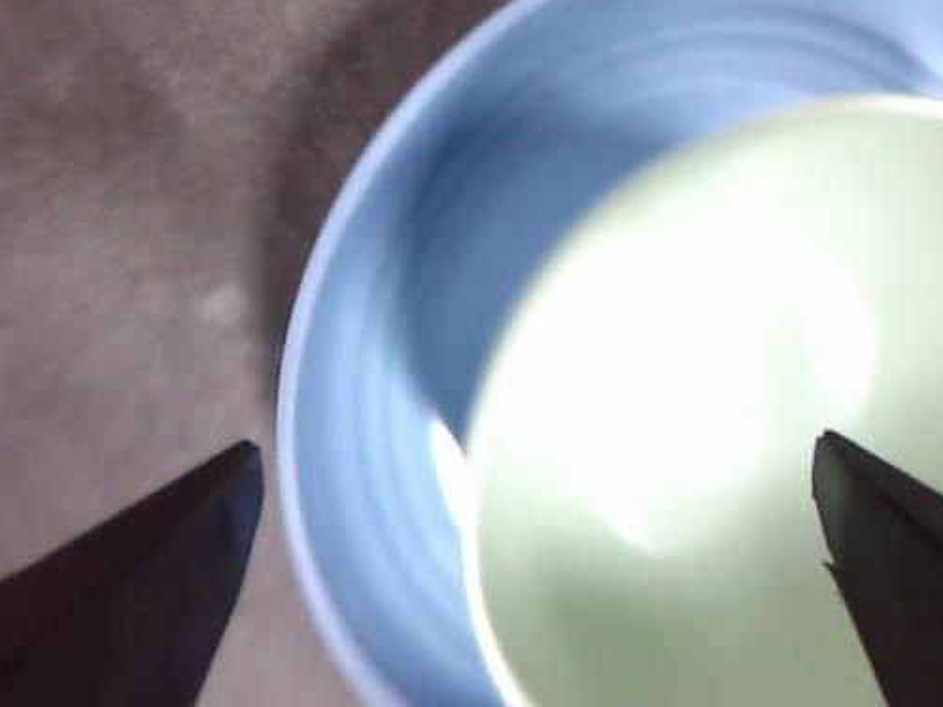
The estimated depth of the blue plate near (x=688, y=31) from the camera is 18 cm.
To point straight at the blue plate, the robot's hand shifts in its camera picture up.
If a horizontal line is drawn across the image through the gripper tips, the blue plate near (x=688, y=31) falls above it.
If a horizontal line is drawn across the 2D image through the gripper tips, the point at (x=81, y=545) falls below it.
